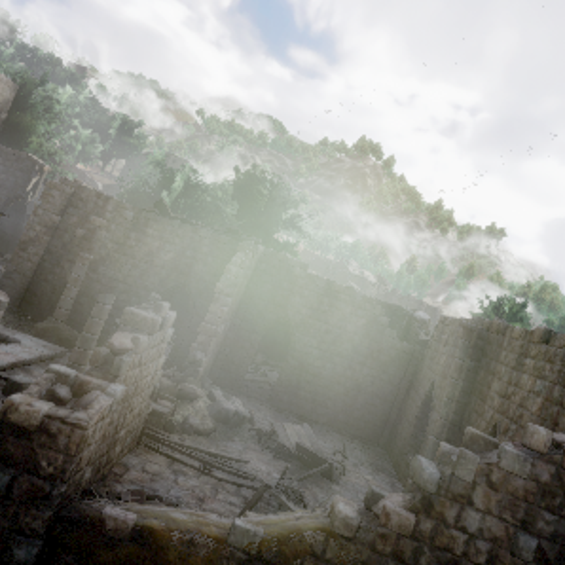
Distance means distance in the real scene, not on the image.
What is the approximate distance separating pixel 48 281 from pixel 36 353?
8.41 meters

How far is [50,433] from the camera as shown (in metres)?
10.6

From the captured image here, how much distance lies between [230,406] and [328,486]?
4.54 meters

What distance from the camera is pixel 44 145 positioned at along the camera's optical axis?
48270mm

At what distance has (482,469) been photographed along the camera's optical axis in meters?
10.6

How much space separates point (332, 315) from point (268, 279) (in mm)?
3658

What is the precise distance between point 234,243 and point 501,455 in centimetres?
2168

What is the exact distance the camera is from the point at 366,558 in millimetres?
10764

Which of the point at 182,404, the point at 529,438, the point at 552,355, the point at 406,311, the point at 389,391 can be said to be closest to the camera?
the point at 529,438

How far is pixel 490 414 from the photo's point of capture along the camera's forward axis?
682 inches

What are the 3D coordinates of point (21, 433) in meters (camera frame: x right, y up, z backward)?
(-4.03, -2.31, -10.61)

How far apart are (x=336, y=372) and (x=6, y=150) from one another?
24070 millimetres

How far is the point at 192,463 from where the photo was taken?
1811 cm

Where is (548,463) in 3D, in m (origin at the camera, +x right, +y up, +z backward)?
(4.69, -3.14, -10.54)

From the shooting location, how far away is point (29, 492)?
10606 mm

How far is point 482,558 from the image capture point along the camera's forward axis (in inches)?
418

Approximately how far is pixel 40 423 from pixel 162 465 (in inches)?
294

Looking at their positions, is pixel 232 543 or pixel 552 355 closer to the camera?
pixel 232 543

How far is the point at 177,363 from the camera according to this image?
30.7 meters

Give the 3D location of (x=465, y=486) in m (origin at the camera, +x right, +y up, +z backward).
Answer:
(3.22, -3.48, -10.66)

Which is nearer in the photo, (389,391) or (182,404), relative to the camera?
(182,404)

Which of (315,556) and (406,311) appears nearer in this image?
(315,556)

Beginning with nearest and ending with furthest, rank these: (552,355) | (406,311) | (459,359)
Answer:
1. (552,355)
2. (459,359)
3. (406,311)
